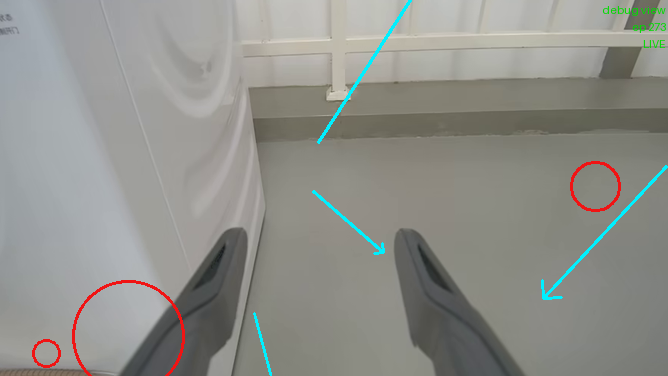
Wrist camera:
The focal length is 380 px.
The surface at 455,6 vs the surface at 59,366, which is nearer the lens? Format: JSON {"estimate": "surface at 59,366"}
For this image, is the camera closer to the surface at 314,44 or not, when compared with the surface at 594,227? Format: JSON {"estimate": false}
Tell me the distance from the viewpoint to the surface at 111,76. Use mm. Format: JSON {"estimate_mm": 215}
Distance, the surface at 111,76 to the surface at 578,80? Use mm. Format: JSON {"estimate_mm": 1247}
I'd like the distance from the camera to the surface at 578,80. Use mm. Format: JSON {"estimate_mm": 1104}
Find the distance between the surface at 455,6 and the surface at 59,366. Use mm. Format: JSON {"estimate_mm": 1088}
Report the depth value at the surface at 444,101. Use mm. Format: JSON {"estimate_mm": 1019}
